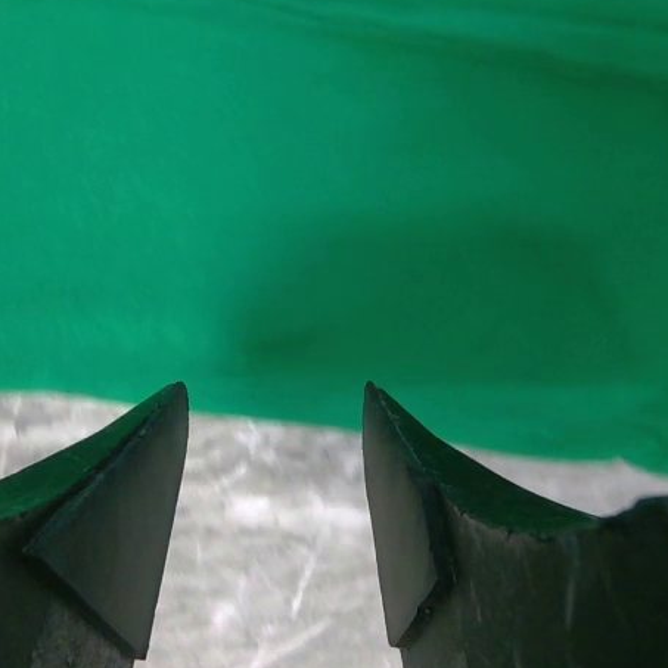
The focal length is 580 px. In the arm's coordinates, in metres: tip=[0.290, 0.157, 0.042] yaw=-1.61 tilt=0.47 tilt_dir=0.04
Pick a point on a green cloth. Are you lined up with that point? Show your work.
Green cloth: pixel (273, 192)
Going straight down, the gripper lands at: (281, 347)
Gap right in the picture ≈ -0.002 m
Gap up in the picture ≈ 0.047 m
Picture right, in the arm's axes = (cos(yaw), sin(yaw)) = (cos(-1.61), sin(-1.61)) = (-0.039, -0.999)
Picture up, in the arm's axes = (-sin(yaw), cos(yaw)) = (0.999, -0.039)
Move = gap right · picture right + gap up · picture up = -0.002 · (-0.039, -0.999) + 0.047 · (0.999, -0.039) = (0.047, 0.000) m
New position = tip + move = (0.290, 0.157) + (0.047, 0.000) = (0.337, 0.157) m
Length of the move = √(0.047² + 0.000²) = 0.047 m
Lined up (within 0.02 m)? 0.047 ≥ 0.02, so no
